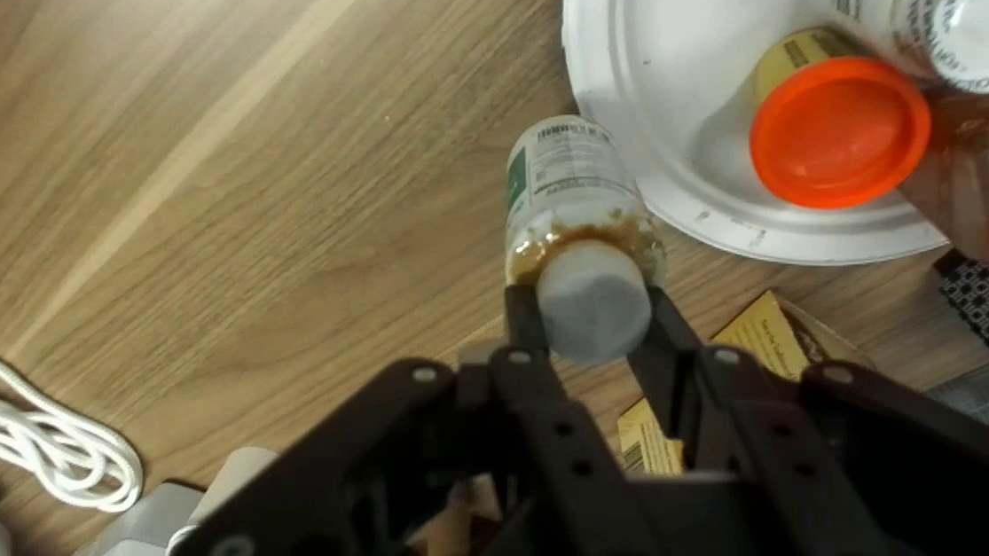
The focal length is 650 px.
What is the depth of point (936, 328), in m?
0.310
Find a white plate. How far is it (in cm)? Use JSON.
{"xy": [684, 4], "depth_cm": 24.2}
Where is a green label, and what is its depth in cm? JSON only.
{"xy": [519, 168], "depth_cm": 21.2}
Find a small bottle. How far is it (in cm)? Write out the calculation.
Location: (582, 233)
Edges: (506, 238), (659, 238)
Span in pixels = 659 - 506 = 153 px
True span ≈ 4.0 cm
Distance = focal length × true span / span in pixels = 650 × 4.0 / 153 = 17.0 cm
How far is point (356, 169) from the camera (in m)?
0.294
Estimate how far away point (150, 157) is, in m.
0.300
